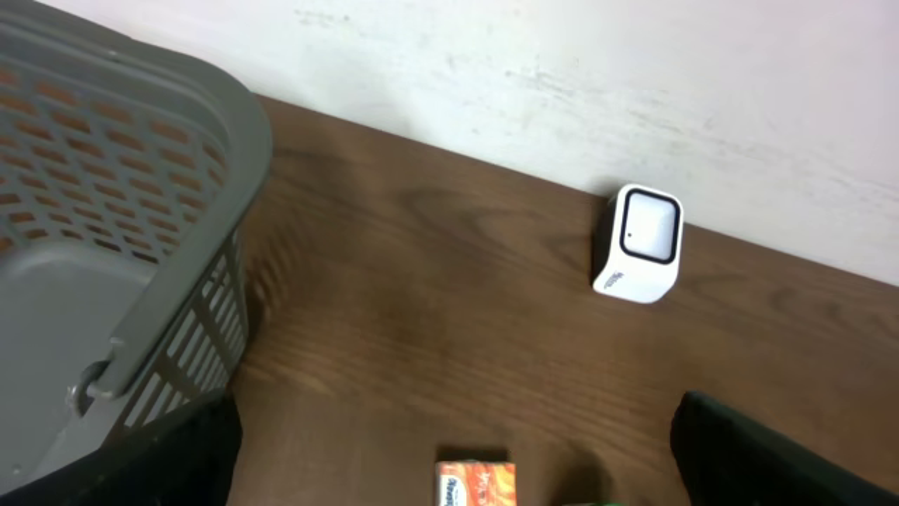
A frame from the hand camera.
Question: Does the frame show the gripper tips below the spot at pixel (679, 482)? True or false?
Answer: False

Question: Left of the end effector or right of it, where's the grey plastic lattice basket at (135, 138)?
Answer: Left

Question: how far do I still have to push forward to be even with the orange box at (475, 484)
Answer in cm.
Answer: 20.2 cm

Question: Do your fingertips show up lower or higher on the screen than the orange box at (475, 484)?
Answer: Higher

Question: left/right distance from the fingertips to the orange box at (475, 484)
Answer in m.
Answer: Right 0.020 m

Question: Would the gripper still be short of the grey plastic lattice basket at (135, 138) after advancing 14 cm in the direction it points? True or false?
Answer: True

